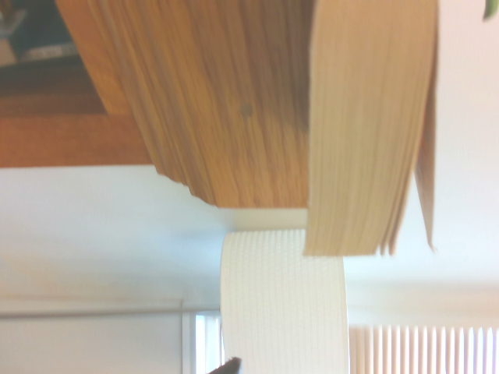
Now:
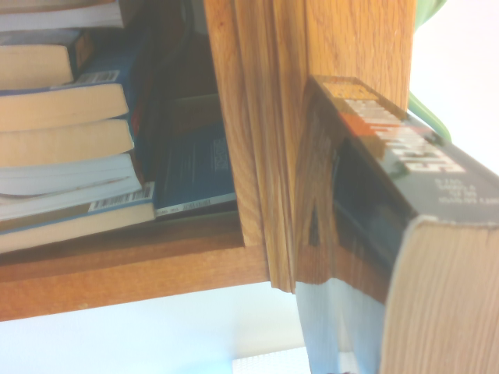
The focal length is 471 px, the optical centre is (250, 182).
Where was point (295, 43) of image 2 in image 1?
out of view
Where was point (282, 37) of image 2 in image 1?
out of view
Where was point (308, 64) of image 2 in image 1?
out of view
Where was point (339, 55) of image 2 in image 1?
out of view
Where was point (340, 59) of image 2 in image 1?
out of view
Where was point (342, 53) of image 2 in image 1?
out of view
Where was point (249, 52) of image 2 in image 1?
out of view
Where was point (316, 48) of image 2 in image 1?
out of view
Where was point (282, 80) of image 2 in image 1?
out of view
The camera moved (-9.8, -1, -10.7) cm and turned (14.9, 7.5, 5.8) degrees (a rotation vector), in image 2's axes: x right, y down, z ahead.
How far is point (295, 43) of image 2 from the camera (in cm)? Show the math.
In image 1: out of view, so can't triangulate
Estimated depth ≈ 23.7 cm
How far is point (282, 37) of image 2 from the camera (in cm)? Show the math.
In image 1: out of view, so can't triangulate
Estimated depth ≈ 23.7 cm
